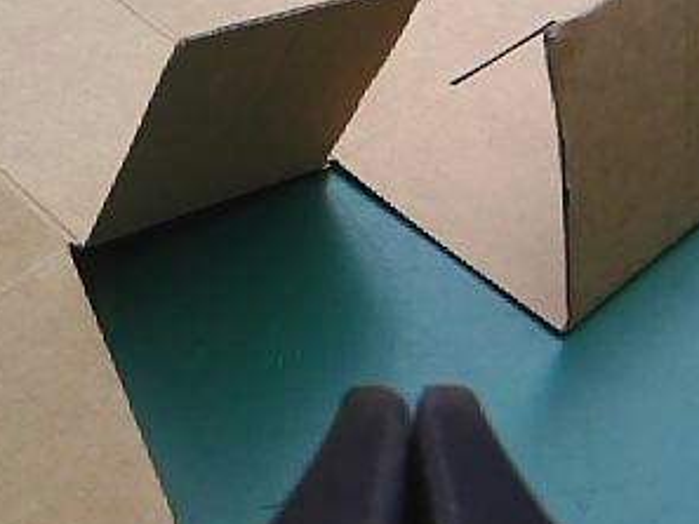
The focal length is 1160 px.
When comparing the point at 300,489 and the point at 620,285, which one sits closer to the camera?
the point at 300,489

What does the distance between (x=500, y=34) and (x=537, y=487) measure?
20.2 cm

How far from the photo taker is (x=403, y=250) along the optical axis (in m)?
0.365

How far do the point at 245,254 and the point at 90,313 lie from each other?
50mm

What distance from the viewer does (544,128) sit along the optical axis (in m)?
0.407

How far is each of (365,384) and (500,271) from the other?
0.196ft

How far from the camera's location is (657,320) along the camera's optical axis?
0.347 metres

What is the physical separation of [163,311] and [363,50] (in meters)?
0.097

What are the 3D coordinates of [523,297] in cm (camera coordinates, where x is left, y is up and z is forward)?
(-5.3, -1.1, 35.1)

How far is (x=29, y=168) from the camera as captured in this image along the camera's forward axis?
15.24 inches

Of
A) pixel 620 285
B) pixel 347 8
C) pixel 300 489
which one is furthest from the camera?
pixel 620 285

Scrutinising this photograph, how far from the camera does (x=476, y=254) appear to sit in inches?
14.31

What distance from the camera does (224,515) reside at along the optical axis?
0.301 meters

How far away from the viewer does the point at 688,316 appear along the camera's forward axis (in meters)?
0.348

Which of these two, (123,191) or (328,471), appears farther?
(123,191)

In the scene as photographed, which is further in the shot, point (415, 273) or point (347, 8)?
point (415, 273)

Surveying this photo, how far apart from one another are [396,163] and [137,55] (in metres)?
0.111

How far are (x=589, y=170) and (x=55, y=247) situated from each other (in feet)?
0.540

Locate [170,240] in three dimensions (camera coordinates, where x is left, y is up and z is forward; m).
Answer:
(0.056, 0.007, 0.367)

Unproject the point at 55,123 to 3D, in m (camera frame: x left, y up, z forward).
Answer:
(0.101, 0.048, 0.404)

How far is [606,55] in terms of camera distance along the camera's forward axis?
11.61 inches

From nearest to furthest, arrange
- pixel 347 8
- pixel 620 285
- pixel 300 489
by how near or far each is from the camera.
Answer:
pixel 300 489, pixel 347 8, pixel 620 285

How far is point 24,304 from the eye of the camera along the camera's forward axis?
346mm
